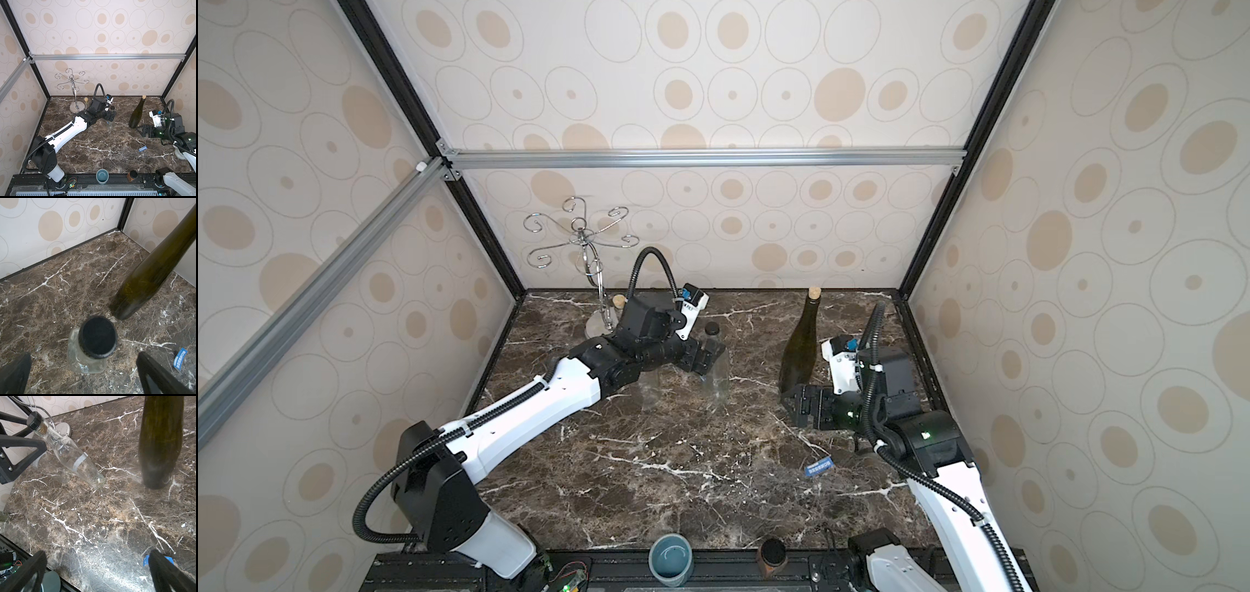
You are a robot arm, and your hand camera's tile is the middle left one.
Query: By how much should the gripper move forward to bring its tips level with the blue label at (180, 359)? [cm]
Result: 14.5 cm.
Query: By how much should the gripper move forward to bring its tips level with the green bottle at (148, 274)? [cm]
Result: 14.2 cm.
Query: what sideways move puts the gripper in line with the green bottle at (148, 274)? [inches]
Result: Right 4.9 in.
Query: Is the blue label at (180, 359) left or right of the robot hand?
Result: Right.
